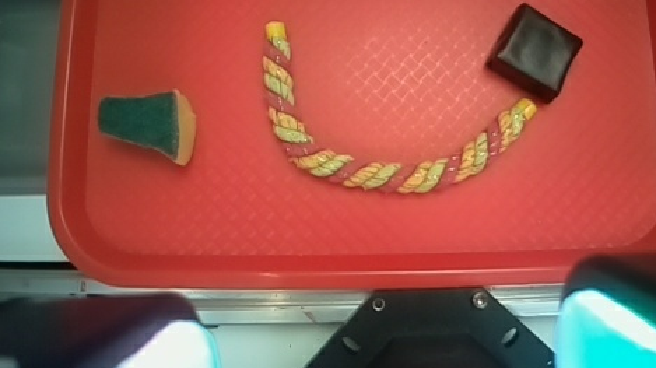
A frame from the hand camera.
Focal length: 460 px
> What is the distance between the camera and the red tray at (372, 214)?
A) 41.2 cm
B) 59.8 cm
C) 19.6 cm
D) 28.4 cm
D
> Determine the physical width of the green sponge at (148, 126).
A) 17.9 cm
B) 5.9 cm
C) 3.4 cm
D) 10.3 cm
C
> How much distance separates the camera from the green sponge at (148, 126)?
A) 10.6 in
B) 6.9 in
A
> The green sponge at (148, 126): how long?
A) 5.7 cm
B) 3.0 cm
A
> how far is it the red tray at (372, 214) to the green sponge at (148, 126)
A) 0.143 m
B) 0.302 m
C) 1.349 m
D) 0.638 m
A
